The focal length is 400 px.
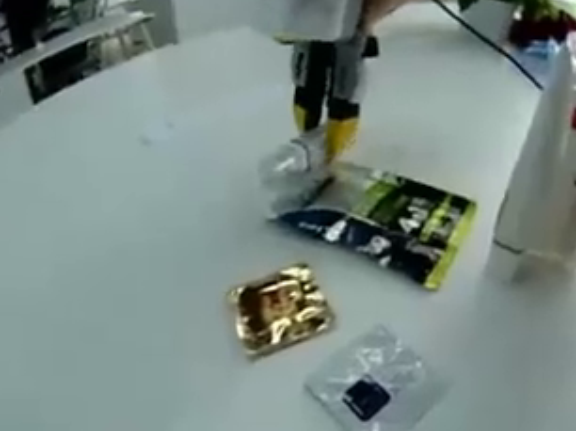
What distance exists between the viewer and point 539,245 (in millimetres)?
237

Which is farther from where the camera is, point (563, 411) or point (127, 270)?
point (127, 270)

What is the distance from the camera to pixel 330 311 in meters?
0.261

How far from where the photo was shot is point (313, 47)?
36.4cm

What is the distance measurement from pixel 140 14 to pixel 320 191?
248.0 cm

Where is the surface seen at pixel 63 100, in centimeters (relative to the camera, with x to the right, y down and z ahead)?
(-52.5, -28.8, 79.5)

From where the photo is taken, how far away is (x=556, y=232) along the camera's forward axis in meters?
0.243

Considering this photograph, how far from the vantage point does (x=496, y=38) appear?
865mm

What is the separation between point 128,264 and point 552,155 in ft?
1.065

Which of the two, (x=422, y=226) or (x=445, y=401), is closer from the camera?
(x=445, y=401)

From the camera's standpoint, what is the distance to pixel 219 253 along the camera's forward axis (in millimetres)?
319

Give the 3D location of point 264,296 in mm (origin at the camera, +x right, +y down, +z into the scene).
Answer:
(-17, 56, 278)

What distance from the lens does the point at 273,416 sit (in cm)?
20.6

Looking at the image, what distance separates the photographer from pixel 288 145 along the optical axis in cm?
39.2

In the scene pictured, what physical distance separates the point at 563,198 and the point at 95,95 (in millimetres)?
841

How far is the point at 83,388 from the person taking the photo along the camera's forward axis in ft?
0.761

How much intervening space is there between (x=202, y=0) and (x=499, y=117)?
2.578 meters

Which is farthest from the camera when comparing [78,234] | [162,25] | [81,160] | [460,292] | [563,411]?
[162,25]

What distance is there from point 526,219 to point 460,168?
6.75 inches

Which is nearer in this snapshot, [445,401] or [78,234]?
[445,401]

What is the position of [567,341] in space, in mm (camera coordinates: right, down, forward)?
(192, 80, 215)

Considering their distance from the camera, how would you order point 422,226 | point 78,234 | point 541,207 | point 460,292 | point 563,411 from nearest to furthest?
point 563,411
point 541,207
point 460,292
point 422,226
point 78,234

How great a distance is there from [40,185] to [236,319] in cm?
39.3
